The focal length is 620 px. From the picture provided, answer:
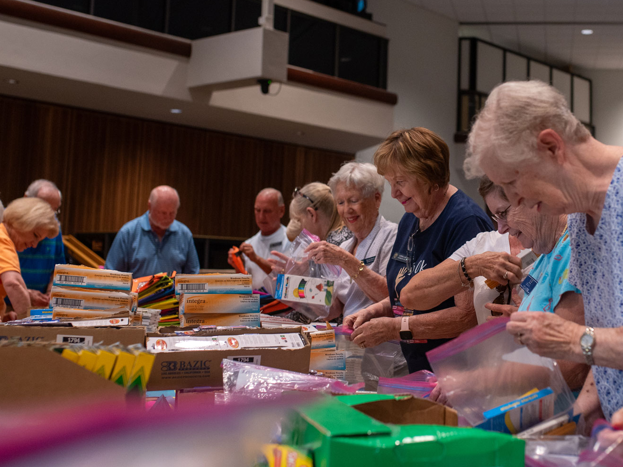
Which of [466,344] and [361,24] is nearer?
[466,344]

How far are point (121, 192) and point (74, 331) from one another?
7.54 metres

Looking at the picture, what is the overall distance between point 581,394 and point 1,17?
6728mm

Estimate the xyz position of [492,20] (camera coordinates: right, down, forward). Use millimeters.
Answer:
(3282, -3876, 11402)

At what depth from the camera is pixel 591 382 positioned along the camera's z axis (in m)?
1.40

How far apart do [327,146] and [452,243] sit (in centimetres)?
855

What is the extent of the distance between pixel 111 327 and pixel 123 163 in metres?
7.56

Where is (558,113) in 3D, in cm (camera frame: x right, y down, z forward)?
(48, -23, 122)

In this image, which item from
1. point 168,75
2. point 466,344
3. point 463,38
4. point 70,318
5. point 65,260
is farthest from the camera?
point 463,38

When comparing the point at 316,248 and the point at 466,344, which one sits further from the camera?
the point at 316,248

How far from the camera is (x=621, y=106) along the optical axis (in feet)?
44.5

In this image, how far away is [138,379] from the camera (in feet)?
3.80

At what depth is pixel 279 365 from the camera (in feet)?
5.50

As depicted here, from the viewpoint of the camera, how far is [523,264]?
2.02 m

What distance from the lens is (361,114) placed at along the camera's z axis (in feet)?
31.3

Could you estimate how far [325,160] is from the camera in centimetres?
1080

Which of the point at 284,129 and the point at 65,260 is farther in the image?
the point at 284,129

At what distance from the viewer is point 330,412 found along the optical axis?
1026 millimetres

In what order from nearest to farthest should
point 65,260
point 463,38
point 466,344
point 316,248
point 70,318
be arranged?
point 466,344
point 70,318
point 316,248
point 65,260
point 463,38

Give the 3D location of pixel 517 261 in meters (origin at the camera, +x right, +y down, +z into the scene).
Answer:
(0.60, 0.08, 1.82)

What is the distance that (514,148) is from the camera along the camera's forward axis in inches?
48.8

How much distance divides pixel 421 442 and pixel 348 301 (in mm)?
2033

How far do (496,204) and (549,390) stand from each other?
33.3 inches
